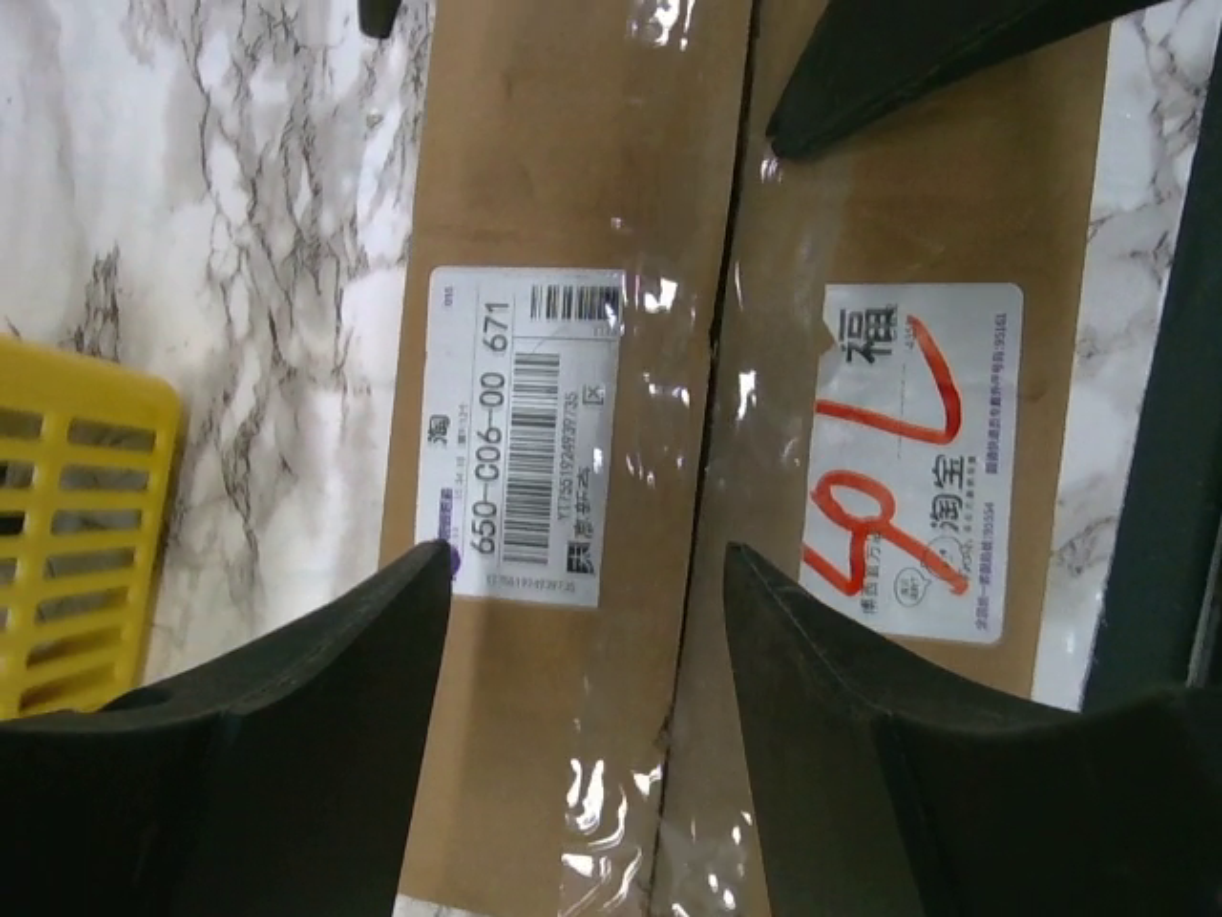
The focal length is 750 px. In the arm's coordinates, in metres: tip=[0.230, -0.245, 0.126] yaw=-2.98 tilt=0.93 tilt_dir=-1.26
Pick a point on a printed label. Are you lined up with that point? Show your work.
Printed label: at (905, 543)
Going straight down, the gripper lands at: (601, 555)
Offset right in the image: about 0.064 m
Offset up in the image: about 0.003 m
Image right, in the arm's axes = (cos(yaw), sin(yaw)) = (cos(-2.98), sin(-2.98)) = (-0.987, -0.161)
Image up, in the arm's axes = (-sin(yaw), cos(yaw)) = (0.161, -0.987)
Move = offset right * image right + offset up * image up = 0.064 * (-0.987, -0.161) + 0.003 * (0.161, -0.987) = (-0.063, -0.013) m
New position = tip + move = (0.230, -0.245) + (-0.063, -0.013) = (0.167, -0.258) m
Distance to move = sqrt((-0.063)^2 + (-0.013)^2) = 0.064 m
Lined up (within 0.02 m)? 0.064 >= 0.02, so no
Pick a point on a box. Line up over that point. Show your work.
Box: at (579, 142)
Going straight down, the gripper lands at: (601, 555)
Offset right in the image: about -0.004 m
Offset up in the image: about 0.091 m
Image right, in the arm's axes = (cos(yaw), sin(yaw)) = (cos(-2.98), sin(-2.98)) = (-0.987, -0.161)
Image up, in the arm's axes = (-sin(yaw), cos(yaw)) = (0.161, -0.987)
Move = offset right * image right + offset up * image up = -0.004 * (-0.987, -0.161) + 0.091 * (0.161, -0.987) = (0.019, -0.089) m
New position = tip + move = (0.230, -0.245) + (0.019, -0.089) = (0.249, -0.334) m
Distance to move = sqrt(0.019^2 + (-0.089)^2) = 0.091 m
Lined up to begin with (within 0.02 m)? 0.091 >= 0.02, so no
